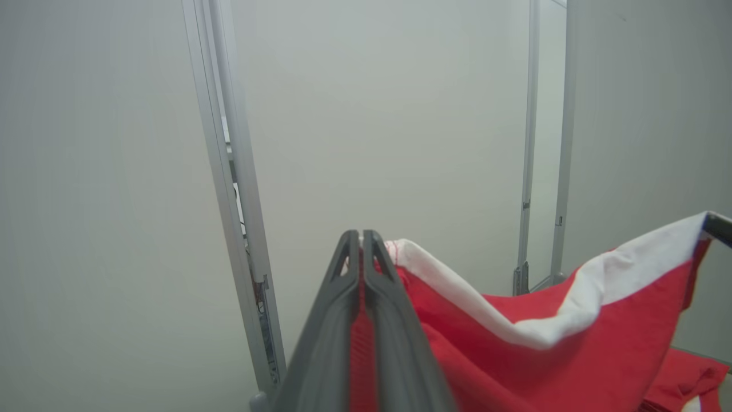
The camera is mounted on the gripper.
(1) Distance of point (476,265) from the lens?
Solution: I'd say 98.6 cm.
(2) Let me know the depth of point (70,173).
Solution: Around 37.7 cm.
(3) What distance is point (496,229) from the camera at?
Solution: Close to 102.7 cm.
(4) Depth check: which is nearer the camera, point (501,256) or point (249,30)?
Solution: Point (249,30) is nearer.
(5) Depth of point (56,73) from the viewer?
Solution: The camera is 35.3 cm from point (56,73).
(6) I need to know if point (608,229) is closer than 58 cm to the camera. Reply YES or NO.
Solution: NO
